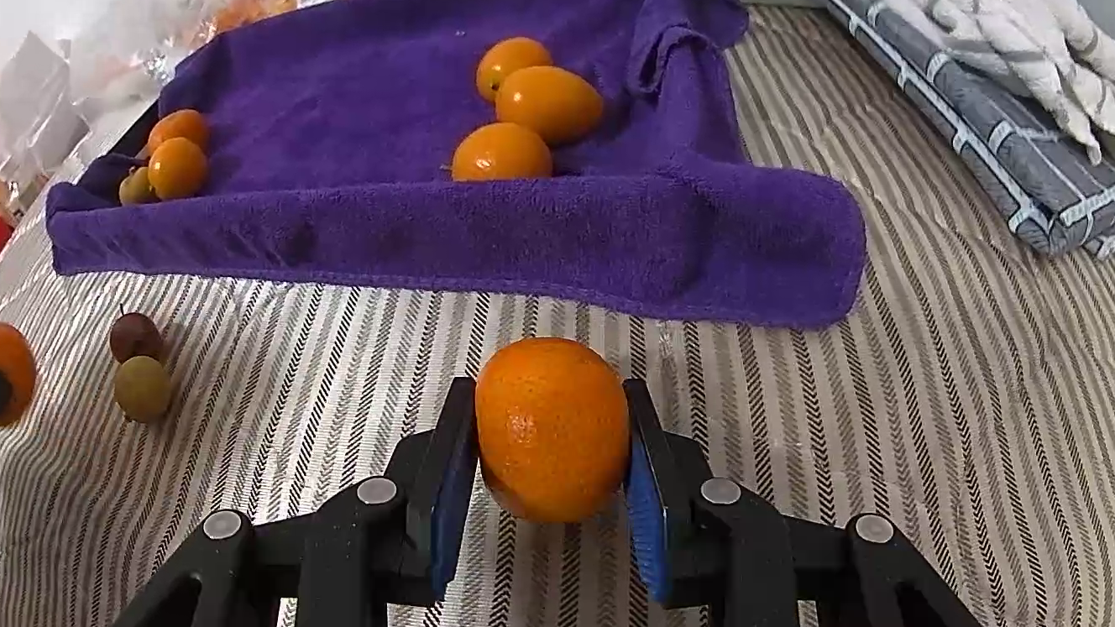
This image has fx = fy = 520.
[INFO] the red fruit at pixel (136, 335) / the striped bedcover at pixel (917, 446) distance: 26.4cm
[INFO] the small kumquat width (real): 3.0cm
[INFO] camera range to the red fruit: 15.3cm
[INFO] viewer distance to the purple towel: 24.9cm
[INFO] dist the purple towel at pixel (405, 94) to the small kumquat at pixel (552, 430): 20.8cm
